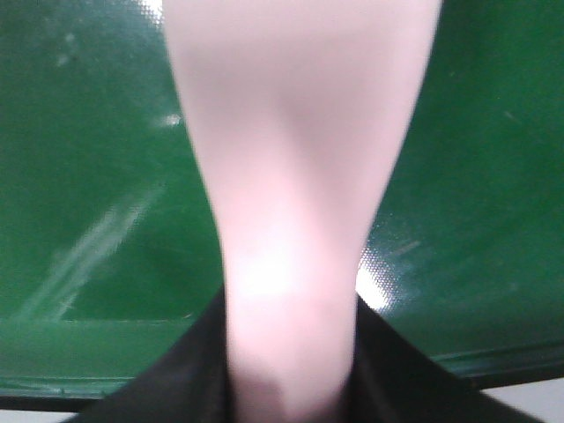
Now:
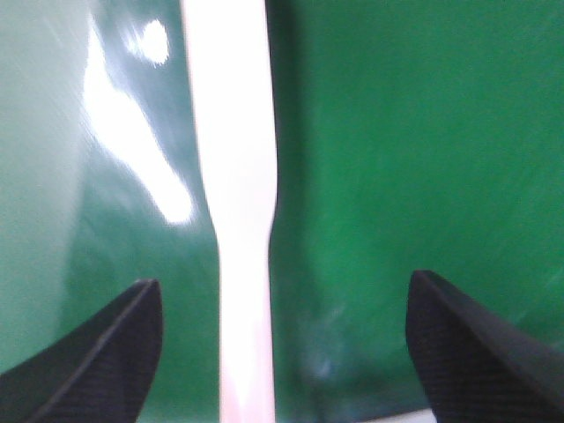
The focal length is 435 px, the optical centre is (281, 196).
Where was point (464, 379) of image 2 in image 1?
on the gripper
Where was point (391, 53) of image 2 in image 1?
out of view
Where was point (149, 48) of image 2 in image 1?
out of view
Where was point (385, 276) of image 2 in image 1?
[503, 195]
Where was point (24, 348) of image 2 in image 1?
out of view
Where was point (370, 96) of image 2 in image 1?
out of view
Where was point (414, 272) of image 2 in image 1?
moved
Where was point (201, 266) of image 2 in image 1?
[172, 177]
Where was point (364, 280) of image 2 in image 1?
[463, 202]
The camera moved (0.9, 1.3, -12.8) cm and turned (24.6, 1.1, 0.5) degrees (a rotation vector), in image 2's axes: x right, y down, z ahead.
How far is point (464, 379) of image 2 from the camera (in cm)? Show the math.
Match in image 1: it moves with the camera, so can't triangulate
Depth by eye: about 8.3 cm
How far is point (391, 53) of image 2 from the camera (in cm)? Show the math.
Match in image 1: out of view, so can't triangulate
Depth by eye: about 26.1 cm
